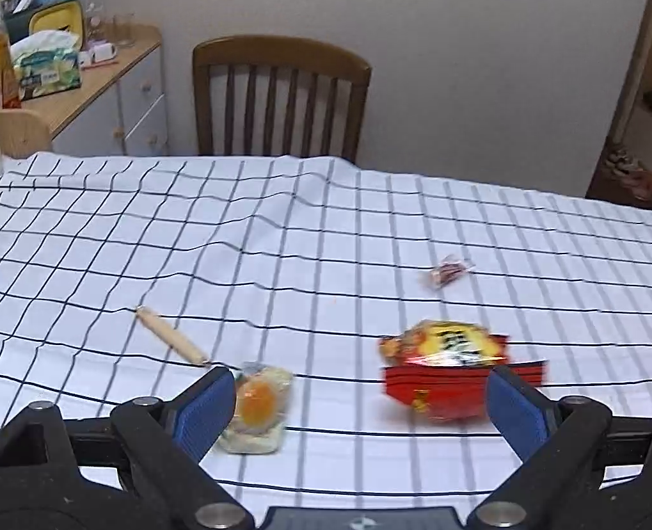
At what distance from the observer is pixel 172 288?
0.408 m

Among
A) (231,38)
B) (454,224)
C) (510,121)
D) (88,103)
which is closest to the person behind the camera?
(454,224)

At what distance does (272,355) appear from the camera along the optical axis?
0.363 m

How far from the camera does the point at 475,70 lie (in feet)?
3.649

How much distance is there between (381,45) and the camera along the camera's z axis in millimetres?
1081

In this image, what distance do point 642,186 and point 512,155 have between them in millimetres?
1598

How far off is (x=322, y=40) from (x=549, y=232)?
792 millimetres

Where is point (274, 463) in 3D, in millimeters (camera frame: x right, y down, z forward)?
(-35, 128, 291)

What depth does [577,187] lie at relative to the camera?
1329mm

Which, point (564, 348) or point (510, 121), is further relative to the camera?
point (510, 121)

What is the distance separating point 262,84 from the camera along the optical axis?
3.717ft

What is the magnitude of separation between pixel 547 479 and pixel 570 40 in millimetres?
1308

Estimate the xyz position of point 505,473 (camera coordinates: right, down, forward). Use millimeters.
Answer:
(121, 144, 290)

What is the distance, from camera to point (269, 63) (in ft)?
3.492

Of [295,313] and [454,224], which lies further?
[454,224]

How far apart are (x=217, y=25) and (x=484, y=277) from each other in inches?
36.81

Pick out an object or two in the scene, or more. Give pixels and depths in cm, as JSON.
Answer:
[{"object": "wooden chair", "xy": [281, 53], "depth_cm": 104.7}, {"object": "table", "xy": [431, 217], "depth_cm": 53.0}, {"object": "low sideboard", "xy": [111, 102], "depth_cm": 80.6}]

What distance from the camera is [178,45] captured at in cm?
106.7
